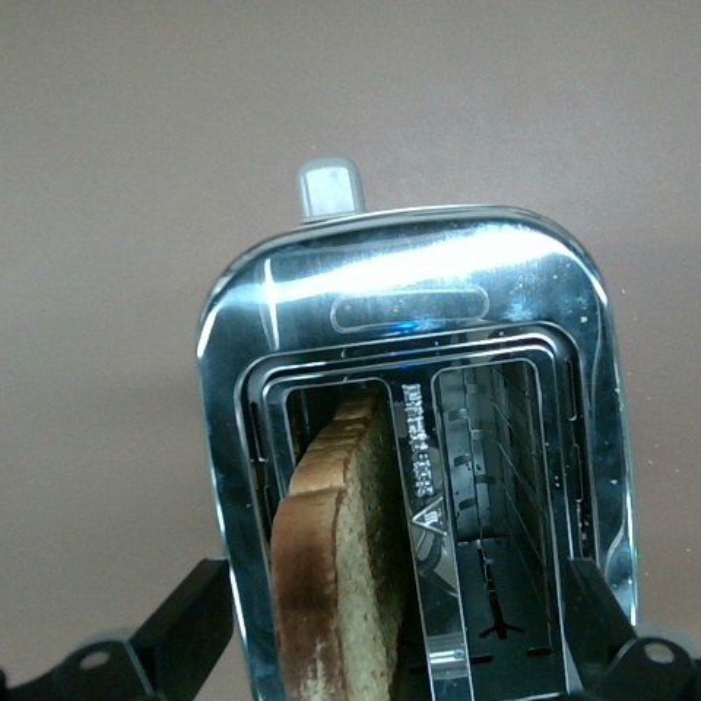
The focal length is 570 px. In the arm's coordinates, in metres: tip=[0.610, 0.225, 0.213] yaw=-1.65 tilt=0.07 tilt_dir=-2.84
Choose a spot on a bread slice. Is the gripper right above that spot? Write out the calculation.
Bread slice: at (341, 565)
Where the gripper would land: (404, 509)
Error right in the picture ~ -0.018 m
Error up in the picture ~ -0.001 m
Picture right, in the arm's axes = (cos(yaw), sin(yaw)) = (cos(-1.65), sin(-1.65)) = (-0.079, -0.997)
Picture up, in the arm's axes = (-sin(yaw), cos(yaw)) = (0.997, -0.079)
Move = error right * picture right + error up * picture up = -0.018 * (-0.079, -0.997) + (-0.001) * (0.997, -0.079) = (0.000, 0.018) m
Goal = tip + move = (0.610, 0.225) + (0.000, 0.018) = (0.610, 0.243) m
Distance to move = sqrt(0.000**2 + 0.018**2) = 0.018 m
Lined up (within 0.02 m)? 0.018 < 0.02, so yes
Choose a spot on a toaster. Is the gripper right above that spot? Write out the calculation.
Toaster: at (468, 313)
Where the gripper would land: (404, 509)
Error right in the picture ~ 0.024 m
Error up in the picture ~ 0.071 m
Picture right, in the arm's axes = (cos(yaw), sin(yaw)) = (cos(-1.65), sin(-1.65)) = (-0.079, -0.997)
Picture up, in the arm's axes = (-sin(yaw), cos(yaw)) = (0.997, -0.079)
Move = error right * picture right + error up * picture up = 0.024 * (-0.079, -0.997) + 0.071 * (0.997, -0.079) = (0.069, -0.030) m
Goal = tip + move = (0.610, 0.225) + (0.069, -0.030) = (0.679, 0.195) m
Distance to move = sqrt(0.069**2 + (-0.030)**2) = 0.075 m
Lined up (within 0.02 m)? 0.075 >= 0.02, so no
